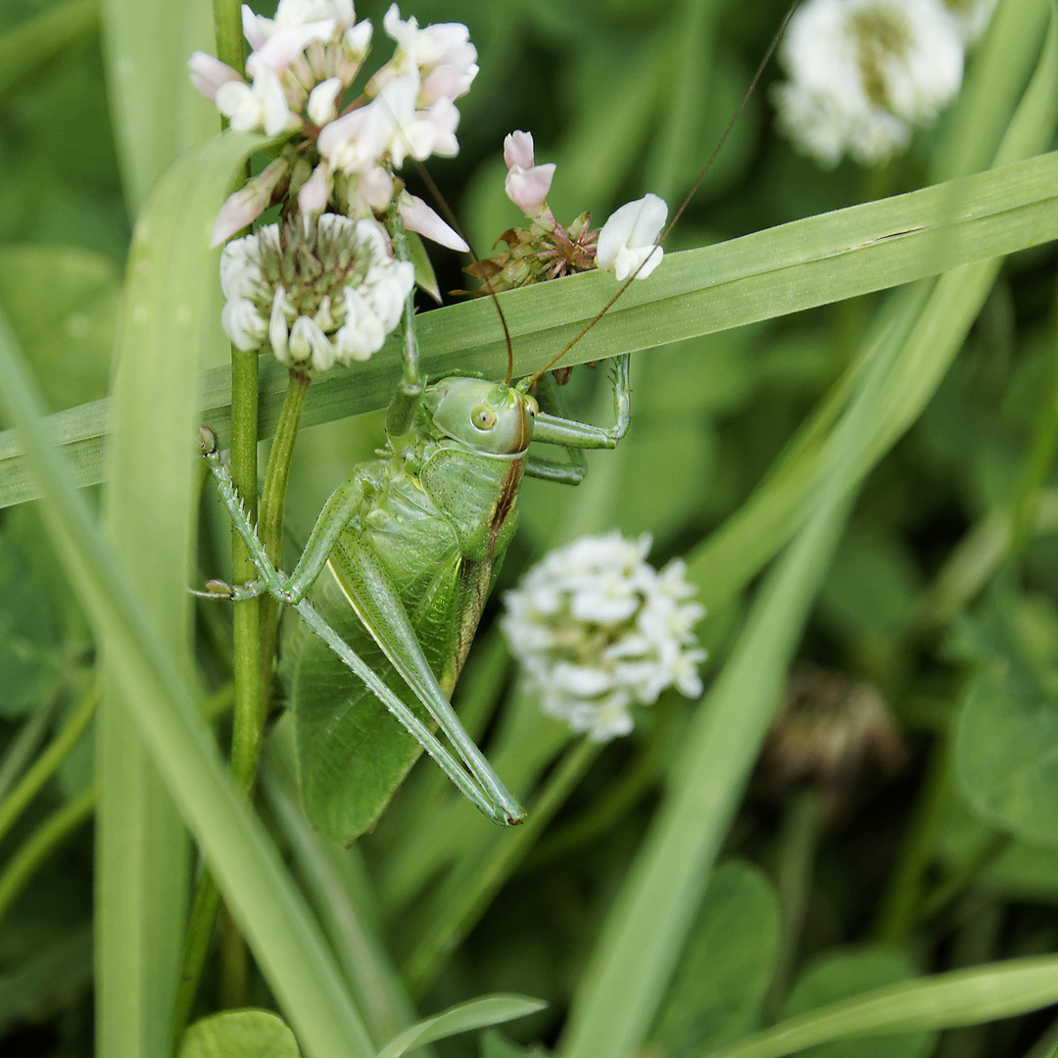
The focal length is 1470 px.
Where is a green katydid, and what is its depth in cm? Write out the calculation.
Location: (407, 586)
Opposite edges: (317, 828), (483, 383)
Apparent size = √((483 - 317)² + (828 - 383)²) = 475 px
Physical size ≈ 4.3 cm
Distance from the camera = focal length · physical size / apparent size = 1470 · 4.3 / 475 = 13.3 cm
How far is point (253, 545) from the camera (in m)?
0.116
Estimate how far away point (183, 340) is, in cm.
10.6
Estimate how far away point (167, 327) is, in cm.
10.6
